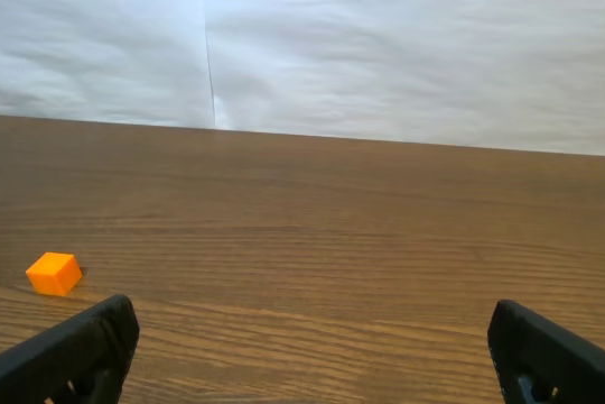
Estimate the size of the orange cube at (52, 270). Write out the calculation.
Physical size ≈ 4.2 cm
Opposite edges: (44, 253), (65, 295)
Size in pixels = √((65 − 44)² + (295 − 253)²) = 47 px
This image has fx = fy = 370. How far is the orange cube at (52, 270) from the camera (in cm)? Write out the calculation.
Distance from the camera = focal length × physical size / size in pixels = 370 × 4.2 / 47 = 33.1 cm
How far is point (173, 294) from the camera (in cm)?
32.8
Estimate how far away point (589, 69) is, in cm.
53.7
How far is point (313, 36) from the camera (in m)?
0.552
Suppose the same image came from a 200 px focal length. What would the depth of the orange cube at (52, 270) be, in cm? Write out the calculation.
Distance from the camera = focal length × physical size / size in pixels = 200 × 4.2 / 47 = 17.9 cm
